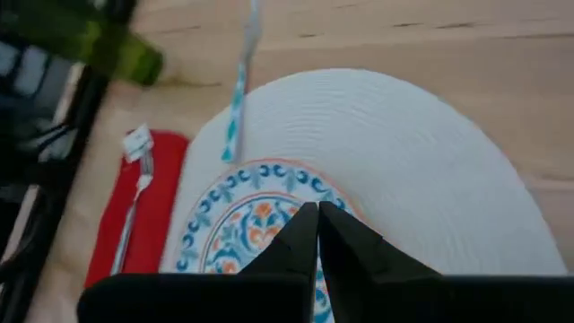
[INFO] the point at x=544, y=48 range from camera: 0.18 m
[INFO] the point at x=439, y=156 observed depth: 0.20 m
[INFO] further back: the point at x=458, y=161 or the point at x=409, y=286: The point at x=458, y=161
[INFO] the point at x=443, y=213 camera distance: 0.19 m
